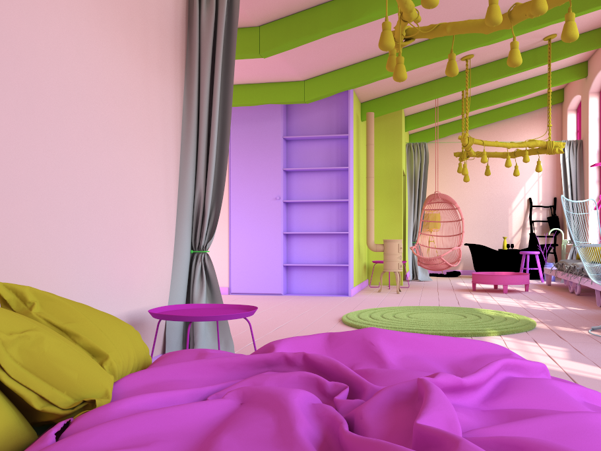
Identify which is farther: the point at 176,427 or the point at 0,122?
the point at 0,122

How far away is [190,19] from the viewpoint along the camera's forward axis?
418 cm

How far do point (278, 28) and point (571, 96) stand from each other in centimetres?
856

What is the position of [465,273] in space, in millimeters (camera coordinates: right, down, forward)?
(3773, 1109, 13265)

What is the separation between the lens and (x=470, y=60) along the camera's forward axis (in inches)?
340

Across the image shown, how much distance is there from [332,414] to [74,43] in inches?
89.9

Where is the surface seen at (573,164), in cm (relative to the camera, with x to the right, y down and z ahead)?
(520, -116, 1103)

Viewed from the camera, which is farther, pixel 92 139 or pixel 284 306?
pixel 284 306

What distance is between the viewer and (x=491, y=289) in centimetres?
948

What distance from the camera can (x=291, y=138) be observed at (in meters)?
8.75

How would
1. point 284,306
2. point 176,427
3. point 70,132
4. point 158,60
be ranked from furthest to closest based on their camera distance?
point 284,306 > point 158,60 > point 70,132 > point 176,427

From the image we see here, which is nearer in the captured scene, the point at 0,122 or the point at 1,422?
the point at 1,422

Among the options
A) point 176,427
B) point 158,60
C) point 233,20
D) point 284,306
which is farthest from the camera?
point 284,306

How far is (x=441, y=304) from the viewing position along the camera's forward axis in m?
7.35

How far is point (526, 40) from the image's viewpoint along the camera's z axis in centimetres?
854

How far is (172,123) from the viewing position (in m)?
3.92

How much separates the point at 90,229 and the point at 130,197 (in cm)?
44

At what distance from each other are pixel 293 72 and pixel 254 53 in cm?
166

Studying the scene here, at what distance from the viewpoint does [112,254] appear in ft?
10.4

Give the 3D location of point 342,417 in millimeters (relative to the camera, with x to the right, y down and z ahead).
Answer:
(103, 473, 1429)

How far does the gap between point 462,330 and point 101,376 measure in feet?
12.6

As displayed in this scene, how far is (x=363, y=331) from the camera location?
2.19 m

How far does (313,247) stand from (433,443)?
761 centimetres
